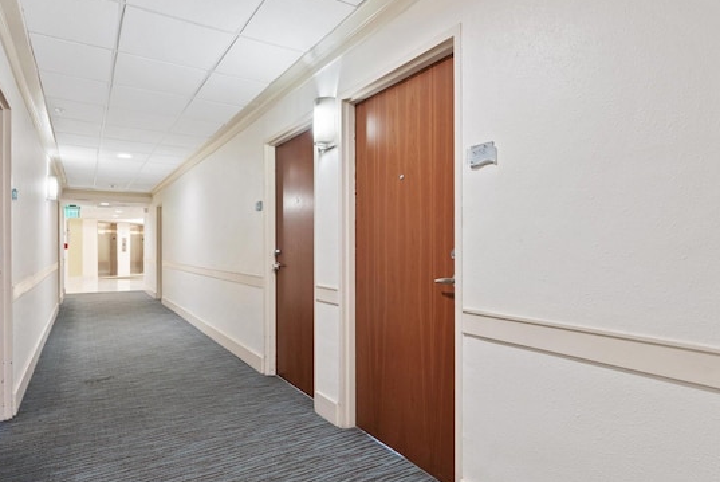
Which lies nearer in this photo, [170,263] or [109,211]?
[170,263]

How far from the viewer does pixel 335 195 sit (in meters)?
2.77

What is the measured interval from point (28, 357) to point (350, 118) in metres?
3.48

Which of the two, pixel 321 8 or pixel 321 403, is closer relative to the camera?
pixel 321 8

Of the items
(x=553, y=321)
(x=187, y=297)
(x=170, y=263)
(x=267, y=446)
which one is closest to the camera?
(x=553, y=321)

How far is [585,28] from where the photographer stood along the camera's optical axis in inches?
57.1

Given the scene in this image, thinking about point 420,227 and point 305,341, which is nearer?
point 420,227

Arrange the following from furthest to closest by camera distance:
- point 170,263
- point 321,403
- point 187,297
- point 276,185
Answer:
point 170,263
point 187,297
point 276,185
point 321,403

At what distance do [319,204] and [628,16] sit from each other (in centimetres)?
201

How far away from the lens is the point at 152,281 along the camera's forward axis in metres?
10.1

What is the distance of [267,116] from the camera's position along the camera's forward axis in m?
3.81

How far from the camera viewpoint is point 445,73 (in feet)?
6.81

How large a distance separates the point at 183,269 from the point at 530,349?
635 centimetres

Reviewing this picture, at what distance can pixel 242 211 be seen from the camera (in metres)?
4.38

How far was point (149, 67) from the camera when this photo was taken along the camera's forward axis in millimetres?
2984

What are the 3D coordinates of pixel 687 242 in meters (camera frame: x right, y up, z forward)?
(0.90, 0.00, 1.22)

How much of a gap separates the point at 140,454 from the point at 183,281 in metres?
4.89

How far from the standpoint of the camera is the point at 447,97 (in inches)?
81.3

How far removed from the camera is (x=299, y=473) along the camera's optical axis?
2.12 meters

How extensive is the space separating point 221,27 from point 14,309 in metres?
2.46

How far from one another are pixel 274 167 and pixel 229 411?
2.10 m

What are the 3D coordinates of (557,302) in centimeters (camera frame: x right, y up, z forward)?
(70, -22, 153)

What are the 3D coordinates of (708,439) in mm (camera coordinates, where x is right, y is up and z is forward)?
(938, -537, 1180)
